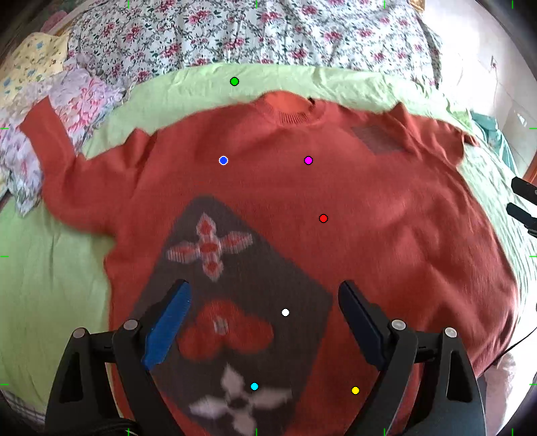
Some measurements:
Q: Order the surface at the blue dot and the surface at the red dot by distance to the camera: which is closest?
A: The surface at the red dot
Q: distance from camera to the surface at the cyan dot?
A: Approx. 11.9 centimeters
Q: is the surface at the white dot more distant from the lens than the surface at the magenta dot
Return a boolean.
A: False
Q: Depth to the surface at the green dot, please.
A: Approx. 42.2 centimeters
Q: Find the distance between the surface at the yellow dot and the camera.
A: Approx. 11.3 centimeters
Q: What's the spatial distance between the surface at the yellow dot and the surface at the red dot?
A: Approx. 16.9 centimeters
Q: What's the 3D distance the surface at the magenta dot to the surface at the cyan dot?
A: Approx. 25.8 centimeters
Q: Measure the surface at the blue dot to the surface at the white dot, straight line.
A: Approx. 20.0 centimeters
